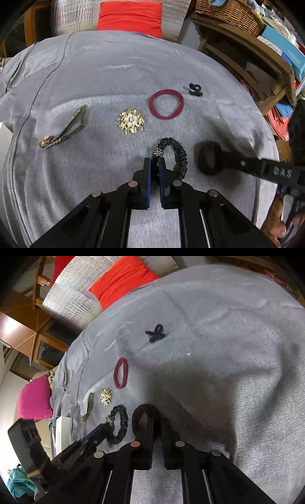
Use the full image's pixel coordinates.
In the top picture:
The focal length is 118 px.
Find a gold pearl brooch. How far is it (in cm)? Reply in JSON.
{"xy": [131, 121], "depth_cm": 15.4}
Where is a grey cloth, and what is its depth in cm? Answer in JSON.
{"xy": [114, 72], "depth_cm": 22.4}
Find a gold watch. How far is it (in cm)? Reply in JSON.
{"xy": [64, 131], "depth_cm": 13.7}
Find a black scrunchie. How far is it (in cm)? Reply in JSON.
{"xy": [180, 154], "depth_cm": 14.1}
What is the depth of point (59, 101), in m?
0.163
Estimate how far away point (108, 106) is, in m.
0.169
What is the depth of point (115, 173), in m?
0.123
